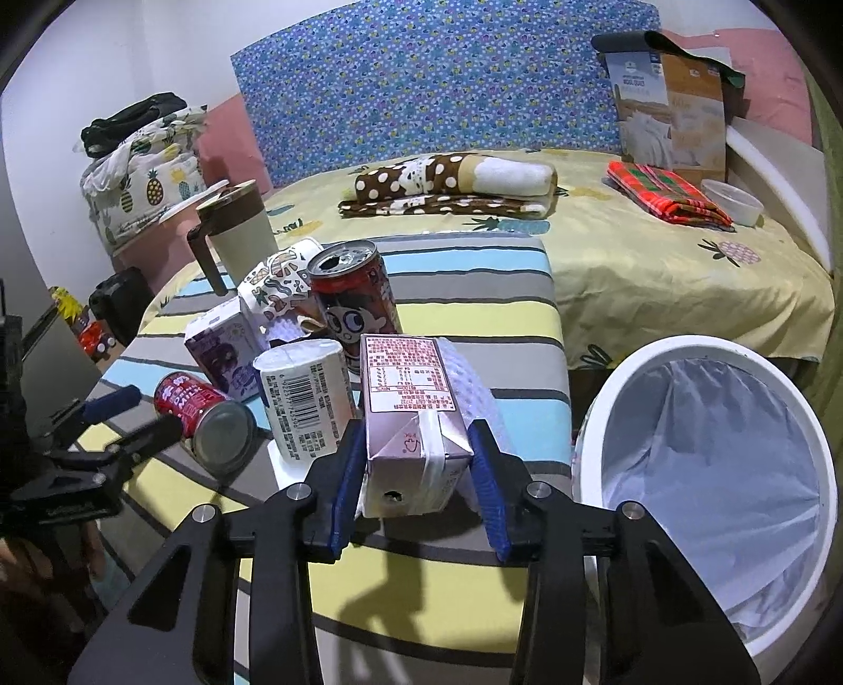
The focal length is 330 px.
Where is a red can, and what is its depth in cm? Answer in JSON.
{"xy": [349, 281], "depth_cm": 18.8}
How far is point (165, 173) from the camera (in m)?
0.762
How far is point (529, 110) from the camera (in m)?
0.982
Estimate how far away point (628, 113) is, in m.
0.760
